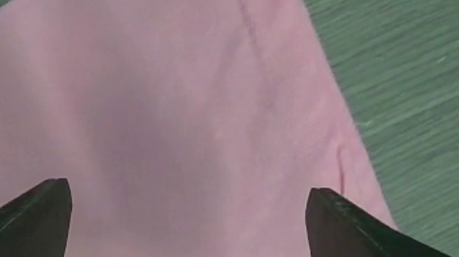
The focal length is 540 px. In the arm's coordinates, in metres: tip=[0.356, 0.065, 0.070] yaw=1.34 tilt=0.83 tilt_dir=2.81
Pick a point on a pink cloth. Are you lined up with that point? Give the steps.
Pink cloth: at (158, 78)
Where the gripper would land if lowered straight down: (172, 177)
Gap right in the picture ≈ -0.005 m
Gap up in the picture ≈ 0.038 m
Picture right, in the arm's axes = (cos(yaw), sin(yaw)) = (cos(1.34), sin(1.34)) = (0.229, 0.973)
Picture up, in the arm's axes = (-sin(yaw), cos(yaw)) = (-0.973, 0.229)
Move = gap right * picture right + gap up * picture up = -0.005 * (0.229, 0.973) + 0.038 * (-0.973, 0.229) = (-0.038, 0.004) m
New position = tip + move = (0.356, 0.065) + (-0.038, 0.004) = (0.318, 0.069) m
Distance to move = sqrt((-0.038)^2 + 0.004^2) = 0.038 m
Lined up (within 0.02 m)? 0.038 >= 0.02, so no
